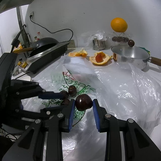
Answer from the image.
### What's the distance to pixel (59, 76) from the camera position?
24.6 cm

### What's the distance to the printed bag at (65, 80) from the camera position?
25.2 cm

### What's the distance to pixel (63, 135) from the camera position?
13.1 cm

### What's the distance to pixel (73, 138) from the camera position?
12.3 cm

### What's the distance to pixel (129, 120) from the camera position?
6.0 cm

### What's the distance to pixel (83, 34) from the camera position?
54.8 cm

